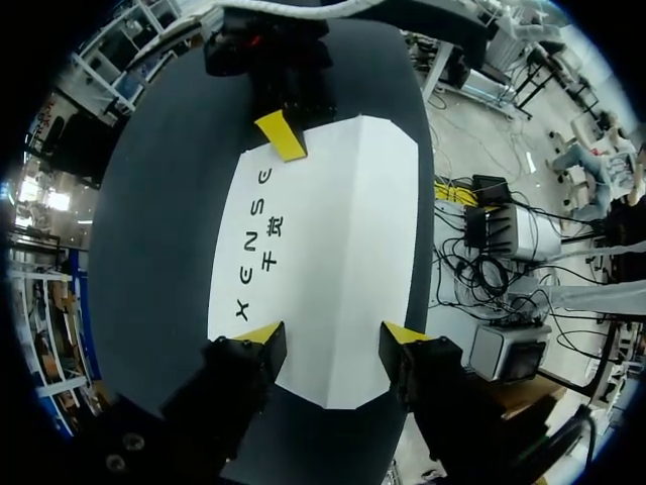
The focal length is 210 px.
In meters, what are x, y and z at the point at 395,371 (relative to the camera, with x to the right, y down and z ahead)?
(0.029, 0.056, 0.083)

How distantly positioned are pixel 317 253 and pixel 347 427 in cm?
23.2

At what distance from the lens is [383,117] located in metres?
0.235

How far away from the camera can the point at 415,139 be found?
230 millimetres

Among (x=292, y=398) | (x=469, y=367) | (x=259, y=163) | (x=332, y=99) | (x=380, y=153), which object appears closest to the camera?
(x=380, y=153)

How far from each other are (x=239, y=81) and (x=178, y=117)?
13.4 cm

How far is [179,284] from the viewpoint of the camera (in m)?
0.224

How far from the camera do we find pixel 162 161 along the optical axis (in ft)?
0.815

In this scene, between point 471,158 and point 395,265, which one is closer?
point 395,265

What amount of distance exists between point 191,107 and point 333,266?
1.312 ft

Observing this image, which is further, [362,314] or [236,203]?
[236,203]

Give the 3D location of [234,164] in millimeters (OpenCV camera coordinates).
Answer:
(-126, -110, 237)

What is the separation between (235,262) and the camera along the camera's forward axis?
161mm

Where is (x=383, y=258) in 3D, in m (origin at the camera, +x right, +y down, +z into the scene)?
(0.030, 0.005, 0.124)

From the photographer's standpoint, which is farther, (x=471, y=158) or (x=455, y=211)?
(x=471, y=158)

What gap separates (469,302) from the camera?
813 millimetres

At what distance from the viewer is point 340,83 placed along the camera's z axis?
245mm

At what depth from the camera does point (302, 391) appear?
0.381 feet

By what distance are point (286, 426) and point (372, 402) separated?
4.63 inches

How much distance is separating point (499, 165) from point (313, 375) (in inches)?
60.95

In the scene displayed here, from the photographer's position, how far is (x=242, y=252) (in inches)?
6.20

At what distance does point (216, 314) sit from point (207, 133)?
262 millimetres

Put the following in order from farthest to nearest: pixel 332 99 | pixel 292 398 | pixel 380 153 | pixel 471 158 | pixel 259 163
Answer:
pixel 471 158 > pixel 332 99 > pixel 292 398 > pixel 259 163 > pixel 380 153
